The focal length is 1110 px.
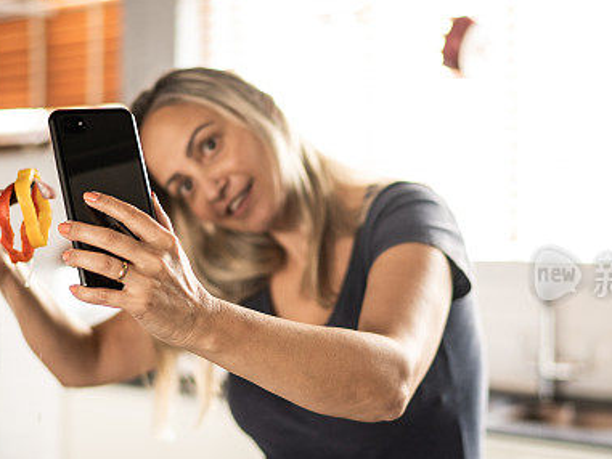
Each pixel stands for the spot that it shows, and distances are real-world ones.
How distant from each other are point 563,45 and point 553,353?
0.81 meters

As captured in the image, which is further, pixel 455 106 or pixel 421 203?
pixel 455 106

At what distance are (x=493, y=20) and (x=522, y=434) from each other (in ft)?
3.87

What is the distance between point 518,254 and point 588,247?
19 centimetres

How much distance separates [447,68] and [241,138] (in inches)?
60.6

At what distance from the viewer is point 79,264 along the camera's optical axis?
90 centimetres

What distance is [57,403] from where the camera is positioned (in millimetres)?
3334

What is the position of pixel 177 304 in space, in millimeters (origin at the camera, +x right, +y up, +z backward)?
(-108, -63, -926)

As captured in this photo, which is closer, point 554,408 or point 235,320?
point 235,320

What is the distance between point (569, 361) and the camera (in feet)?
9.84

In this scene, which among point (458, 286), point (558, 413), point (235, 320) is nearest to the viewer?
point (235, 320)

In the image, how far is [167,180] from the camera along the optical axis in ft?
4.79

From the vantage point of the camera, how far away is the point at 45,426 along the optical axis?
336 cm

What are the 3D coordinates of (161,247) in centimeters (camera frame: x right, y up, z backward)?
(-12, -2, -93)

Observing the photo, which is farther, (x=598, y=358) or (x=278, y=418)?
(x=598, y=358)

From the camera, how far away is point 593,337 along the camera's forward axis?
2.97 meters

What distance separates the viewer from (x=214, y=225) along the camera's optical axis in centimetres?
154

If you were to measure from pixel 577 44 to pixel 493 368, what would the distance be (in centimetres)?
90

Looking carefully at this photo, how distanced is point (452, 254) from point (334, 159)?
0.33 m

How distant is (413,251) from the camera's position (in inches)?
49.1

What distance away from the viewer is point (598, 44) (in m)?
2.90

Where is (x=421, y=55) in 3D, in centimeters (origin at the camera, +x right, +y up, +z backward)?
(33, 49, -318)

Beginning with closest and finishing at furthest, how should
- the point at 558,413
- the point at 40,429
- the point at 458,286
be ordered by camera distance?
the point at 458,286 < the point at 558,413 < the point at 40,429
